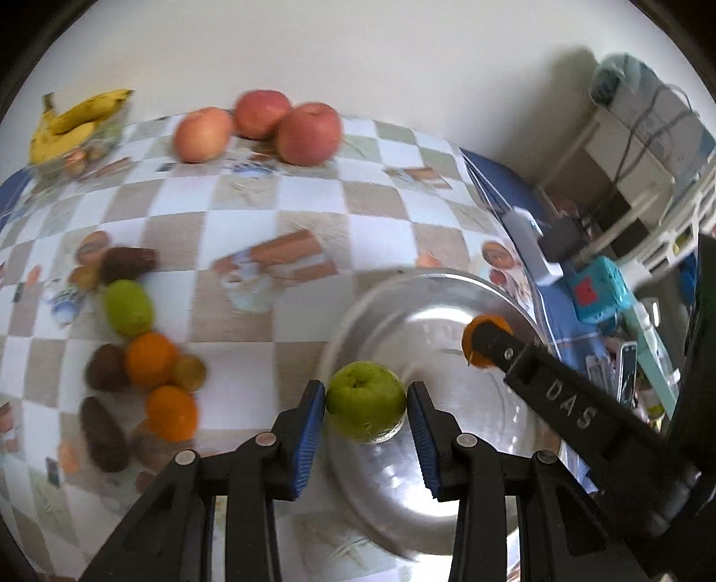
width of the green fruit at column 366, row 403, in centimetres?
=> roughly 3.6 centimetres
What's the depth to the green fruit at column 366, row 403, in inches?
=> roughly 4.4 inches
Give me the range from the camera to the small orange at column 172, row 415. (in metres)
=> roughly 0.123 metres
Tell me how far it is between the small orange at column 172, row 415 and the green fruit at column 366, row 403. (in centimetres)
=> roughly 11.3 centimetres
